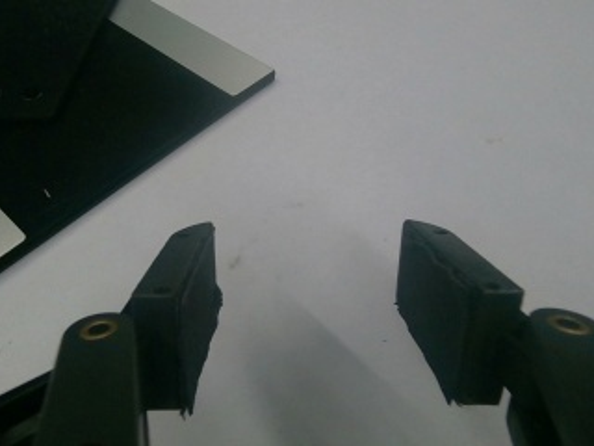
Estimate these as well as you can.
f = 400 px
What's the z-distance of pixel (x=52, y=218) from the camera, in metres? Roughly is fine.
0.14 m
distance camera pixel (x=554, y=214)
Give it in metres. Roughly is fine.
0.17 m
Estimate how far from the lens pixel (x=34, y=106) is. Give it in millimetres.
165 mm
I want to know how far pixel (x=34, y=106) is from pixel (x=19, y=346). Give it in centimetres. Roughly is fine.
10 cm
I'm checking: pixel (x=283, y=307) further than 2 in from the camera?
yes
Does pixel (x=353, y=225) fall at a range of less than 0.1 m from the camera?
no
